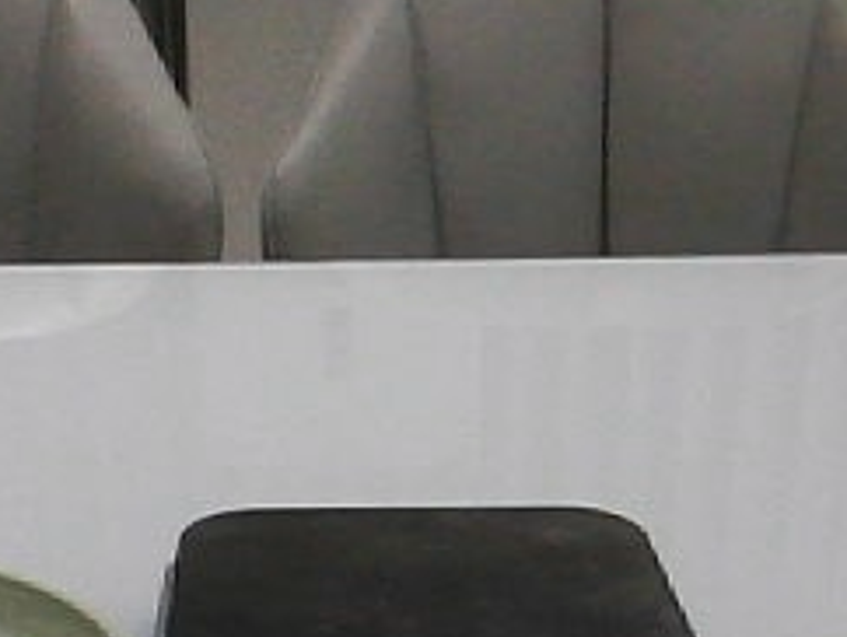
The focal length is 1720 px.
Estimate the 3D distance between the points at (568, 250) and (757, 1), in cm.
21.3
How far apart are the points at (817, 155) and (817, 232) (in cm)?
5.4
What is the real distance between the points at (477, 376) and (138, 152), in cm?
44.2
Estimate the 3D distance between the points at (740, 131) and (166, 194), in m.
0.400
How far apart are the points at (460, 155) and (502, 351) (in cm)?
42.5
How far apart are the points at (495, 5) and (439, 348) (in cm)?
49.1
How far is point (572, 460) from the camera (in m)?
0.678
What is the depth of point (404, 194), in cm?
118.2
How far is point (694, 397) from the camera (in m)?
0.749
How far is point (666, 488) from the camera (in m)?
0.649
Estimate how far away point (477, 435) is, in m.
0.710
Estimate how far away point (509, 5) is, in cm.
121.8
